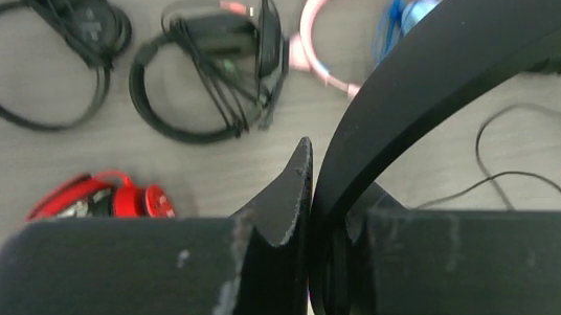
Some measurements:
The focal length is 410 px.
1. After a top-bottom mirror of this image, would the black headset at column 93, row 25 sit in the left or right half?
left
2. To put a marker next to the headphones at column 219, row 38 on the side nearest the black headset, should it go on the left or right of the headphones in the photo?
left
